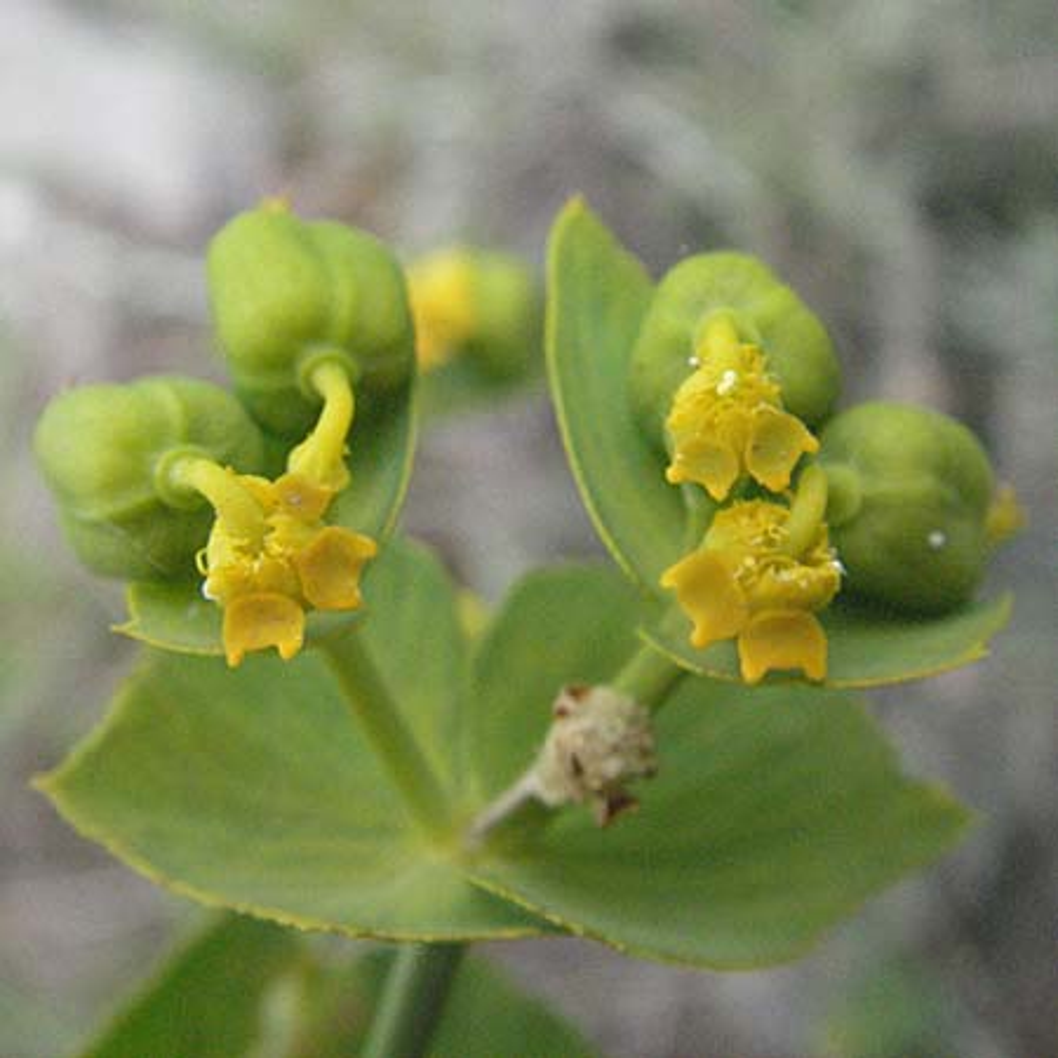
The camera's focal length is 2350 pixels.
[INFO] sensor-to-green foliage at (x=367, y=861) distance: 46 mm
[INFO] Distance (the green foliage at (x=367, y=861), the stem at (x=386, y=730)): 3 mm
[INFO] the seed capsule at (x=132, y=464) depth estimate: 40 mm
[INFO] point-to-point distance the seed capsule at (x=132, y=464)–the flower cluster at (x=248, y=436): 2 mm
